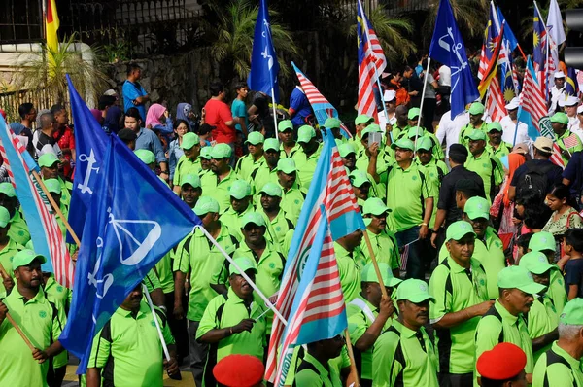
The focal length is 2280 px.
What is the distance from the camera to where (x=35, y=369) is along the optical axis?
16.8 metres

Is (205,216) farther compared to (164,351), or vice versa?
(205,216)

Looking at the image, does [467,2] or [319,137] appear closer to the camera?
[319,137]

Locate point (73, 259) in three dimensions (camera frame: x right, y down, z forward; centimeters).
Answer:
(-209, 63, 2191)

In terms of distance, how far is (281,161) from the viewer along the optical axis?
81.0ft

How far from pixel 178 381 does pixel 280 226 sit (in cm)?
198

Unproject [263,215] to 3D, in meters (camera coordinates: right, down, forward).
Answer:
(-0.27, 0.21, 22.24)

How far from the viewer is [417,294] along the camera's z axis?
1544cm

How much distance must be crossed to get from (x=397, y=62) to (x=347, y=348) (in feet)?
145

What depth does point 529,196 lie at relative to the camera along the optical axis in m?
22.4

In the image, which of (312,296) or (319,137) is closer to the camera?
(312,296)

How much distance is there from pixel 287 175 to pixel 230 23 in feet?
72.2

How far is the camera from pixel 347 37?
57.7m

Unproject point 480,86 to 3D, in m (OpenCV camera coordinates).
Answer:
(2.68, -1.52, 32.37)

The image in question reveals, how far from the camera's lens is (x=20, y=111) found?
98.3ft

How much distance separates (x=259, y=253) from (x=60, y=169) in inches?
287

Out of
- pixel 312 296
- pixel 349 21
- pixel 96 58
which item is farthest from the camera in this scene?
pixel 349 21

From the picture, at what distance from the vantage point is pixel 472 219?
65.3 feet

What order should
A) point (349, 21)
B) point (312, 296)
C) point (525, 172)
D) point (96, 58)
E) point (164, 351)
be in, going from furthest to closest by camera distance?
point (349, 21)
point (96, 58)
point (525, 172)
point (164, 351)
point (312, 296)

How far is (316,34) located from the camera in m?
55.3

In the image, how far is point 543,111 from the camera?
32095 millimetres

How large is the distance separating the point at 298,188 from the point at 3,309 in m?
8.88

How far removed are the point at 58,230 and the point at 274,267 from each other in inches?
73.5
